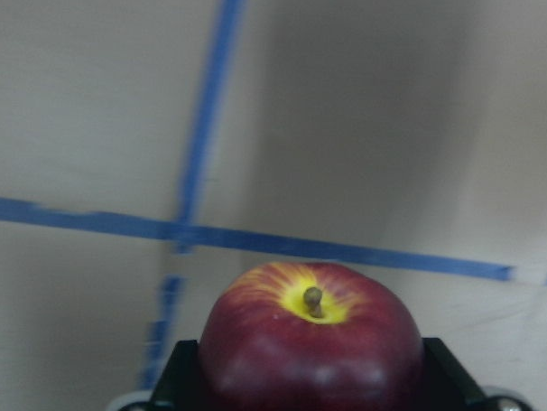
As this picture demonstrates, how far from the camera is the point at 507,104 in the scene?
0.231 m

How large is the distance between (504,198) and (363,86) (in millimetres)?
113

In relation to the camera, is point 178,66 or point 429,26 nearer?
point 178,66

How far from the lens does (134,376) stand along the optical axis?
0.212m

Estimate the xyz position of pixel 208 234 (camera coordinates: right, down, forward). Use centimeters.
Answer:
(-3.2, 1.4, 20.5)

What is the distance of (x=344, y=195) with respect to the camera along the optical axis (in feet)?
0.719

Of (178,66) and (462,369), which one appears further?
(178,66)

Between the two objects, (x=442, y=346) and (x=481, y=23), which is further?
(x=481, y=23)

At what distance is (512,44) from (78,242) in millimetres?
242

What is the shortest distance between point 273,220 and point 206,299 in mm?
53

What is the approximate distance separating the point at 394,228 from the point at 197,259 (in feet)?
0.354

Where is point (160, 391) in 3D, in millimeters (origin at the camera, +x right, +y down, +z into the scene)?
(-31, 52, 117)

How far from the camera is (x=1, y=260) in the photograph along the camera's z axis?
0.184 m

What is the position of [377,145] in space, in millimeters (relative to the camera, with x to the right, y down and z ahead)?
(54, -31, 217)

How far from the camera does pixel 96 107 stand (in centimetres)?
18.0

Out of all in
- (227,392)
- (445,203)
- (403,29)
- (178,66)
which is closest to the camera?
(227,392)

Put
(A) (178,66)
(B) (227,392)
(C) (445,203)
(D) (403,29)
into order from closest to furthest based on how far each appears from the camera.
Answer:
(B) (227,392), (A) (178,66), (D) (403,29), (C) (445,203)

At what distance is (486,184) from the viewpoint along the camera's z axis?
24.0cm

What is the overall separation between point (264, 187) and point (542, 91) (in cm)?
16.8

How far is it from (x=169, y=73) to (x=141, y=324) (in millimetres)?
121

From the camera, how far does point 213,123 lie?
0.194 metres

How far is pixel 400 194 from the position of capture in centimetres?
22.8

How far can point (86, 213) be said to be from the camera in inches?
7.44
